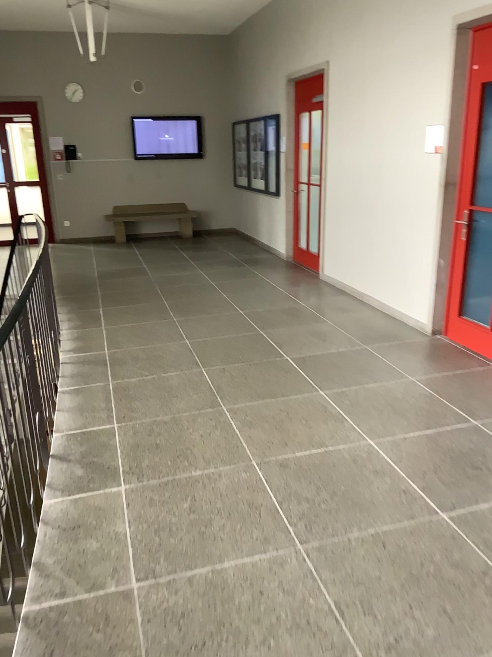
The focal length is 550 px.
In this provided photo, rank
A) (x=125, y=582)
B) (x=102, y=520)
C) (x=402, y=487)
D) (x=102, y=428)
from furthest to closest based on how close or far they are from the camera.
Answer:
(x=102, y=428) → (x=402, y=487) → (x=102, y=520) → (x=125, y=582)

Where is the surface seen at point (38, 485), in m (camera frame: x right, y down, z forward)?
(-0.99, 0.79, 2.62)

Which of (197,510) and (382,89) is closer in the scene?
(197,510)

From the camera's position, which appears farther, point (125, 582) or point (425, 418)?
point (425, 418)

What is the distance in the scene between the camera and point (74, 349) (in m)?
4.66

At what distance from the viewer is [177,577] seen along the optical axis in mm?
2156

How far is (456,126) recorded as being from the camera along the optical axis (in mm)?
4113

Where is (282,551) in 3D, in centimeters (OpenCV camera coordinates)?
(15, 96, 228)

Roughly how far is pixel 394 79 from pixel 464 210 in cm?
139

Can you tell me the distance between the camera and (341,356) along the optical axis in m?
4.31

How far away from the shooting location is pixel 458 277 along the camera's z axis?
173 inches

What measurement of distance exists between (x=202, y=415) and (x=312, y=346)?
1423 mm

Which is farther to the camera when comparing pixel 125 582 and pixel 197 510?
pixel 197 510

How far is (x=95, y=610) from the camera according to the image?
2.00 m

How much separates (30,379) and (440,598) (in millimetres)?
1979

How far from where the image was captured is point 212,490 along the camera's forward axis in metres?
2.69

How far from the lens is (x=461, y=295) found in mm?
4391

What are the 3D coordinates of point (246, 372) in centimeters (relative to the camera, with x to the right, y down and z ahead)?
(1, 38, 410)

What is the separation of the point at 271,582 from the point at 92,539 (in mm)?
812

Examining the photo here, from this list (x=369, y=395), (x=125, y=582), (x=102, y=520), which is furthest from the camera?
(x=369, y=395)

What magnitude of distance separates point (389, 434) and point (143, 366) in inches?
77.9

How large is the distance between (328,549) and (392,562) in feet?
0.85

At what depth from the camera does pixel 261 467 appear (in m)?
2.88
